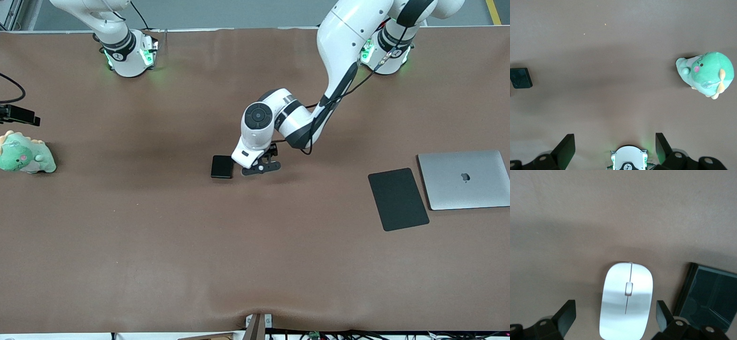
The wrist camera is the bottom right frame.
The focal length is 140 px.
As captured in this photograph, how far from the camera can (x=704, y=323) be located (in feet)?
0.577

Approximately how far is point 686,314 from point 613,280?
0.342ft

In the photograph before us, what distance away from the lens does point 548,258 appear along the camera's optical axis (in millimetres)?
163

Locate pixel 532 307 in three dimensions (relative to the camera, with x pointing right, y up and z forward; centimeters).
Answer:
(-12.0, -6.6, 17.7)

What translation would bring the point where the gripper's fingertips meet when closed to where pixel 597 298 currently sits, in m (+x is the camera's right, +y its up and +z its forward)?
(-0.025, 0.008, 0.012)

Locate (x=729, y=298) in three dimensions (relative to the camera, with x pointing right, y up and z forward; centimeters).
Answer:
(13.0, -5.2, 16.9)

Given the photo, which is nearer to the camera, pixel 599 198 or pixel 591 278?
pixel 599 198

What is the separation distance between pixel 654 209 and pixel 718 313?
154mm

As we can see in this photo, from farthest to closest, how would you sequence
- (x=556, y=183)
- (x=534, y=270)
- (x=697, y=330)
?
(x=534, y=270), (x=556, y=183), (x=697, y=330)

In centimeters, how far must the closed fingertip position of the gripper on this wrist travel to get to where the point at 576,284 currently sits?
5.8

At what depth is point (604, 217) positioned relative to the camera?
0.508 ft

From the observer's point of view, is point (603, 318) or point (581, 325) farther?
point (581, 325)

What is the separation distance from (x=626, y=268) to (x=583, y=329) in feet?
0.361

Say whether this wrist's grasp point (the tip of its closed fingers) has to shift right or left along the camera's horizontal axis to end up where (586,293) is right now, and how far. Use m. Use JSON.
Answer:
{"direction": "left", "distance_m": 0.038}

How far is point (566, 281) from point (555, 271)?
0.72 inches

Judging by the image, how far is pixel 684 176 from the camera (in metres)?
0.147

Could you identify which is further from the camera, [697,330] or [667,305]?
[667,305]

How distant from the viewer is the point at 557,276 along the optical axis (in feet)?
0.552

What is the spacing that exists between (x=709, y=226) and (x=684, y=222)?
0.100ft

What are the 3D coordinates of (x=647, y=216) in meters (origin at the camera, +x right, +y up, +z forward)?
(0.026, 0.045, 0.155)

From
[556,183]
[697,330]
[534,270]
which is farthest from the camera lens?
[534,270]

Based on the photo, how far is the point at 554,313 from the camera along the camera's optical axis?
17.9 centimetres

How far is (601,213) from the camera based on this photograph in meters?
0.154

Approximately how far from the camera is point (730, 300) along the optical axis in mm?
170

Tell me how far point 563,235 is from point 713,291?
190 mm

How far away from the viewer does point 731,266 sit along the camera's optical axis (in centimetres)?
17.0

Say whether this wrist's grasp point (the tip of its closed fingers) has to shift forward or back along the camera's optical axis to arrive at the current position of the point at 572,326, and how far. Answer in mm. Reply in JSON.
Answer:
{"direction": "forward", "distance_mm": 20}
